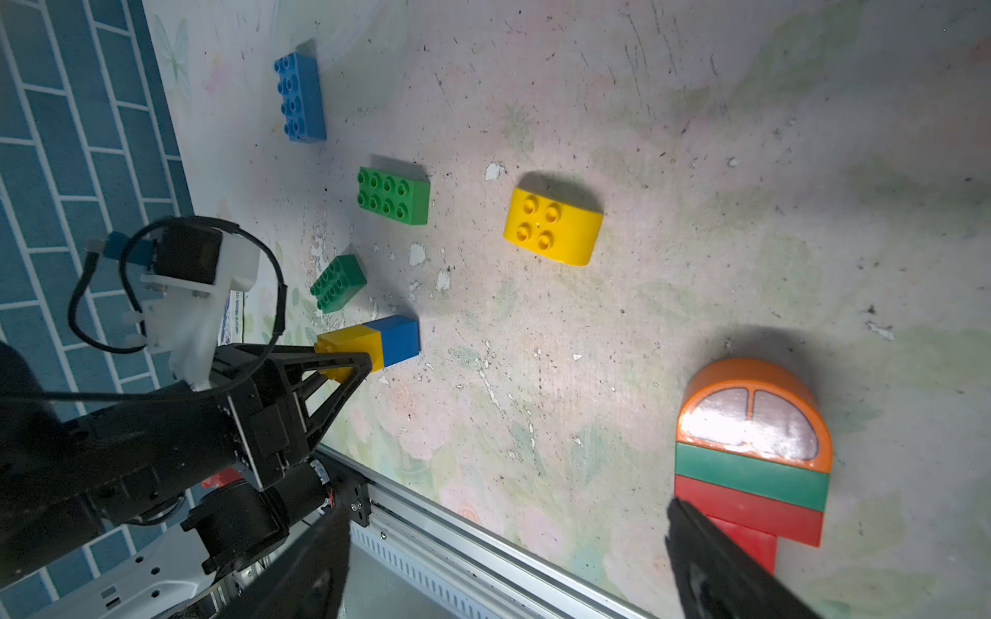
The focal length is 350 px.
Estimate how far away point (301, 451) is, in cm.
23.0
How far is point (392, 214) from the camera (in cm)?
28.7
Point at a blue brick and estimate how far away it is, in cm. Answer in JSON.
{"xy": [297, 74], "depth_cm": 31.6}
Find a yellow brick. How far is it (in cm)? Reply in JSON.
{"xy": [552, 228], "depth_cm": 21.6}
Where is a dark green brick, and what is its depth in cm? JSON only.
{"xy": [342, 280], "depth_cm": 34.3}
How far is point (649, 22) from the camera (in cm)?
18.3
